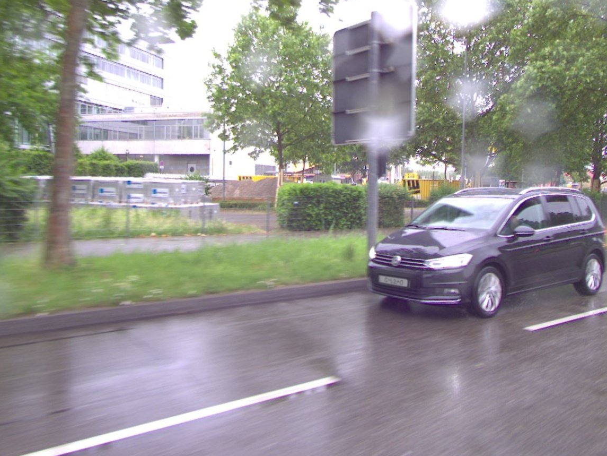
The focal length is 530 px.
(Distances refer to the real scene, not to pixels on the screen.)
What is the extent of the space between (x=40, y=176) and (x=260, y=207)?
546 inches

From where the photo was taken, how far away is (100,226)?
1600 centimetres

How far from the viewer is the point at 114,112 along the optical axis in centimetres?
7091

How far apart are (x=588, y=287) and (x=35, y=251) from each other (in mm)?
8432

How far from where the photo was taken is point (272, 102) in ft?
102

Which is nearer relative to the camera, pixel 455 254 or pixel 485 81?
pixel 455 254

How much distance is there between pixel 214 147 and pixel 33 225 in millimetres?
51641

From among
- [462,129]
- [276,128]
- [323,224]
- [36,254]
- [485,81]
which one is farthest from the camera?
[276,128]

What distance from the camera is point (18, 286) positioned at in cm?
699

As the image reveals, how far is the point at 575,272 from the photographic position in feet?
25.8

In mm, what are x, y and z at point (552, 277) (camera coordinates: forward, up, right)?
(7613, -677, 3555)

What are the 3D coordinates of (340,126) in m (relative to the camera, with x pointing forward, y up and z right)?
(12.50, 2.34, 0.89)

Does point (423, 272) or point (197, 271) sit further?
point (197, 271)

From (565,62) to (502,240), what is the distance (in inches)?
681

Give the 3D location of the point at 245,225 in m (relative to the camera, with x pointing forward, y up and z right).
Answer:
(21.78, 0.09, -2.40)

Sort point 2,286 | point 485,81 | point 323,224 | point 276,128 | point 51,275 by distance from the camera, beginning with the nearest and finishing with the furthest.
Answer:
1. point 2,286
2. point 51,275
3. point 323,224
4. point 485,81
5. point 276,128

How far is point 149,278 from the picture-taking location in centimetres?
747

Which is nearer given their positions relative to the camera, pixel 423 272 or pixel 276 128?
pixel 423 272

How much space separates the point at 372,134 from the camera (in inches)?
439

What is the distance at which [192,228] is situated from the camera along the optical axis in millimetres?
17540

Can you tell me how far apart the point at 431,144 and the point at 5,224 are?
83.8ft

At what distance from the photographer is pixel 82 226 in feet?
51.5

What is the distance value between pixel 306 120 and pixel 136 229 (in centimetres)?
1950
